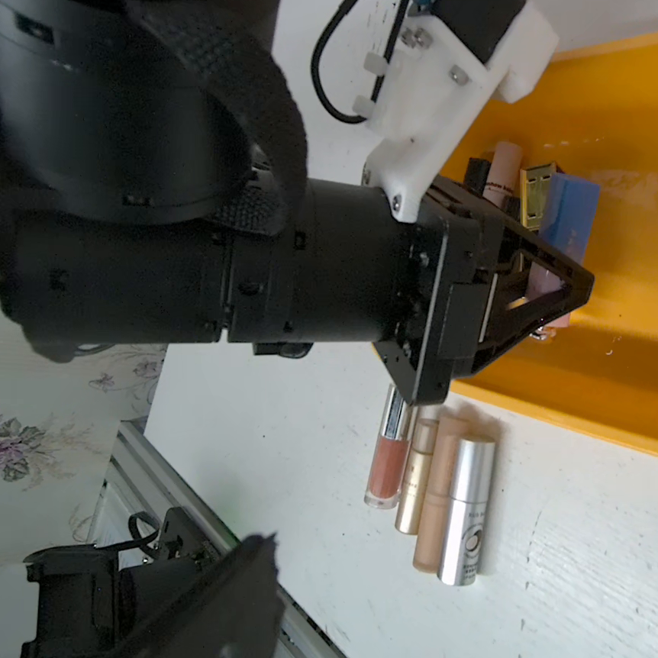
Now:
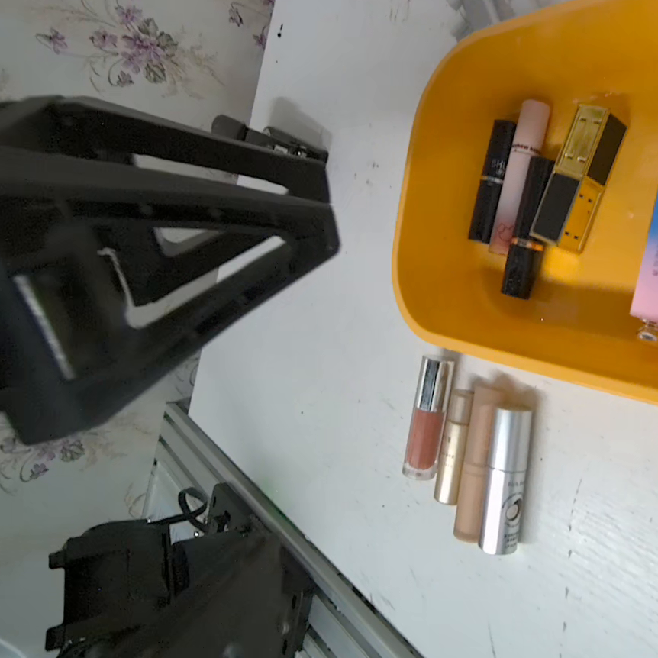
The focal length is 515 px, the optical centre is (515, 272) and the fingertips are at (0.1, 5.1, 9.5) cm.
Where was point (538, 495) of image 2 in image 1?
[498, 527]
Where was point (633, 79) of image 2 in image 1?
[599, 130]
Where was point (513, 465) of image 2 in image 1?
[474, 496]
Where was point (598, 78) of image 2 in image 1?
[567, 126]
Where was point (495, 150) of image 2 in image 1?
[469, 185]
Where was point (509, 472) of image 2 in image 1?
[470, 502]
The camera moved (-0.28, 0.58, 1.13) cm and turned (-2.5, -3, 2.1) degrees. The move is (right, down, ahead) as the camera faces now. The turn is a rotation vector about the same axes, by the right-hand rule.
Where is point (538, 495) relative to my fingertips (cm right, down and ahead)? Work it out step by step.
Same point in image 1: (498, 527)
Lens distortion: small
Without the rotation = (498, 527) rotated by (2.5, 3, -2.1) degrees = (534, 500)
Parallax in y = 500 - 495 = 5 px, too small to triangulate
Estimated depth ≈ 29.5 cm
Right of the camera ≈ 1.3 cm
Down from the camera ≈ 11.9 cm
Offset = (right, down, depth) - fingertips = (1.3, 11.9, 29.5) - (0.1, 5.1, 9.5) = (1.2, 6.8, 20.0) cm
Would the fingertips close on that exact spot? no
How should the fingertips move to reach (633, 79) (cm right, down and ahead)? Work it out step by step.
Same point in image 1: (599, 130)
Lens distortion: small, but non-square pixels can throw off triangulation
Estimated depth ≈ 28.5 cm
Right of the camera ≈ 6.5 cm
Down from the camera ≈ -10.0 cm
Offset = (right, down, depth) - fingertips = (6.5, -10.0, 28.5) - (0.1, 5.1, 9.5) = (6.4, -15.1, 19.0) cm
Would the fingertips close on that exact spot? no
